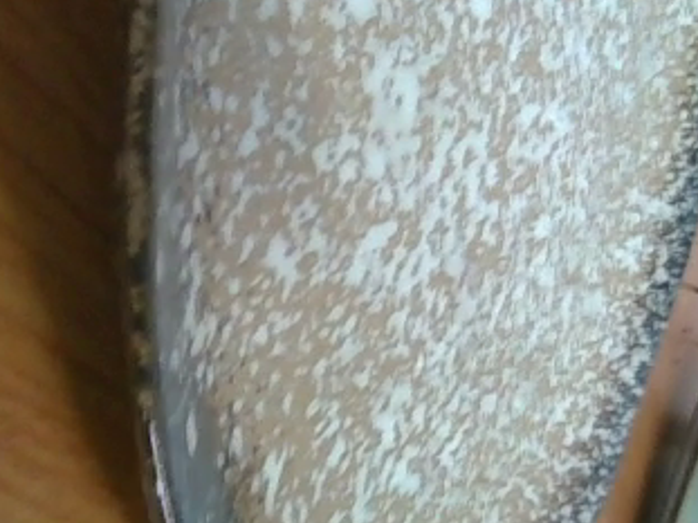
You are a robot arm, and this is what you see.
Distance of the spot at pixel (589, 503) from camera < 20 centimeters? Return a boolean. False
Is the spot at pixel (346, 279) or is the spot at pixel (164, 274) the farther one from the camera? The spot at pixel (346, 279) is further.
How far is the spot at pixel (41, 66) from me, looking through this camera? The camera is 9.3 centimeters from the spot at pixel (41, 66).
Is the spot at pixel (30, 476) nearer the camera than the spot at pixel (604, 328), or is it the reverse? It's the spot at pixel (30, 476).
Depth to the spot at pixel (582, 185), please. Maybe 24.1 centimeters.
